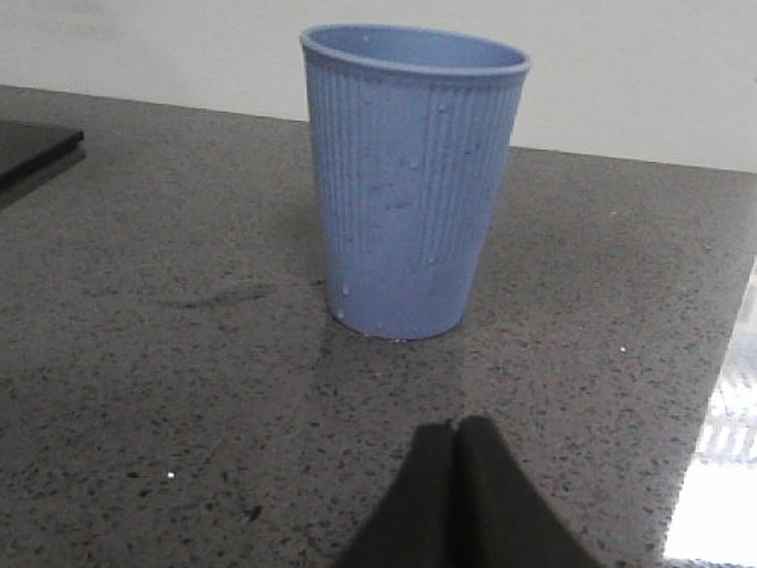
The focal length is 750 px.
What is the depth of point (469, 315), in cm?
31.4
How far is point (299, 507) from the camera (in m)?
0.206
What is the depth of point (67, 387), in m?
0.242
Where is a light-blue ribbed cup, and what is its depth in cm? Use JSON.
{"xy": [411, 182], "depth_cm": 25.1}
